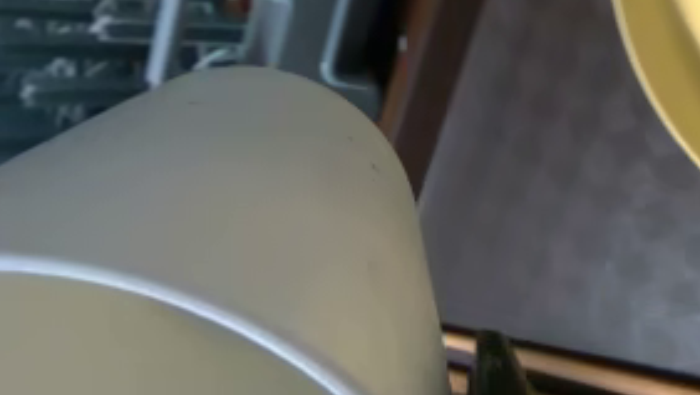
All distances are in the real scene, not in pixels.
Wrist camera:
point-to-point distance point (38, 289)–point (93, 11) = 37.5 centimeters
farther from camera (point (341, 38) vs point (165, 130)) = Point (341, 38)
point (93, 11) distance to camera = 47.0 centimeters
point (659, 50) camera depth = 22.4 centimeters
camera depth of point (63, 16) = 45.9 centimeters
